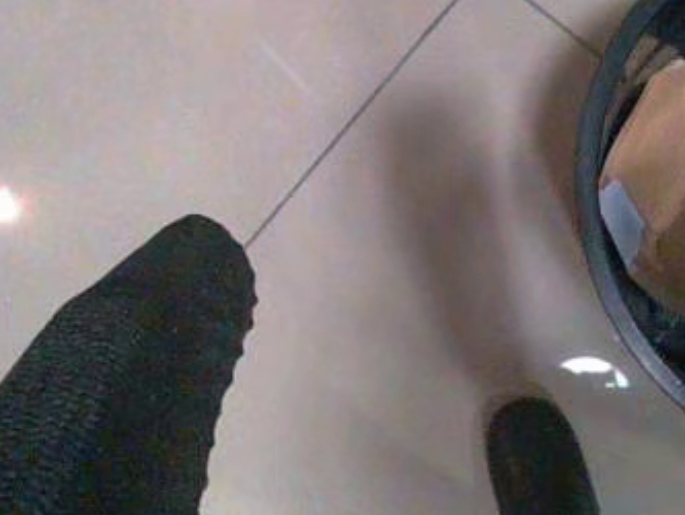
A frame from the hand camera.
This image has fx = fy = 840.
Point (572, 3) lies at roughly 60.5 centimetres from the camera.
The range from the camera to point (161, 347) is 7.8 centimetres.
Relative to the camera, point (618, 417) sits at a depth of 59.3 centimetres.
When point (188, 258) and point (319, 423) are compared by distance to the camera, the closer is point (188, 258).
